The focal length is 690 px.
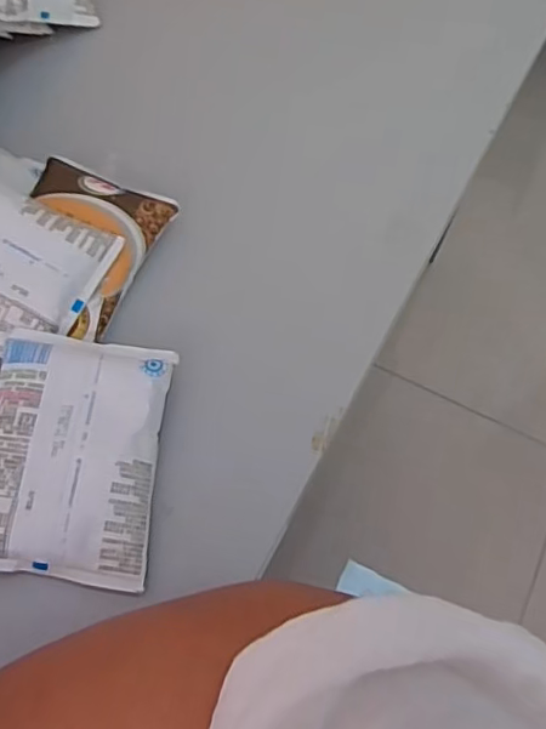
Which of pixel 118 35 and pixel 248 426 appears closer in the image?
pixel 248 426

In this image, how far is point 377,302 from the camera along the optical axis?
1.449 feet

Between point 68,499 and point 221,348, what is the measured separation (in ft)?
0.427

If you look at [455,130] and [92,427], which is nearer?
[92,427]

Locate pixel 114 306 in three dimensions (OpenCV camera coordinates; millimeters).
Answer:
(-97, -35, 413)

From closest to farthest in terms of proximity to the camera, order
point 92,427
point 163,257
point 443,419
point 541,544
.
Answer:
point 92,427
point 163,257
point 541,544
point 443,419

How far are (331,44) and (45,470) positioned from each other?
1.387ft

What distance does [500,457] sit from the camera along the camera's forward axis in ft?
4.071

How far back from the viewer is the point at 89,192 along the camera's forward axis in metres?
0.432

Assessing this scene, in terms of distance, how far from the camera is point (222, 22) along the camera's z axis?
0.575 meters

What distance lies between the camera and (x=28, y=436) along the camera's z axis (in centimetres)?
35.7

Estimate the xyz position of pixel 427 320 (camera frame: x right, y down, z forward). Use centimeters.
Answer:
(28.9, -8.3, 132.3)

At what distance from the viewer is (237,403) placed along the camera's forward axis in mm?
399

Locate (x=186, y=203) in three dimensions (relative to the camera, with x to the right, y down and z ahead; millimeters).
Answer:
(-63, -115, 487)

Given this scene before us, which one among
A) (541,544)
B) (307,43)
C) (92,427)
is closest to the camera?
(92,427)

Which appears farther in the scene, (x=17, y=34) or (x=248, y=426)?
(x=17, y=34)

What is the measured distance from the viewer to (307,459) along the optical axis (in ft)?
1.276

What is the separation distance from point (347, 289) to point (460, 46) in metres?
0.247

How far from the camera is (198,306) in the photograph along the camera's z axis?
438 mm

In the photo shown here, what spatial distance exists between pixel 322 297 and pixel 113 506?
19.0cm

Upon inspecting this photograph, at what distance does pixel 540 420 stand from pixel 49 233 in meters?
1.067

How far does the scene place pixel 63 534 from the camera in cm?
34.0

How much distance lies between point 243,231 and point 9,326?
6.90 inches
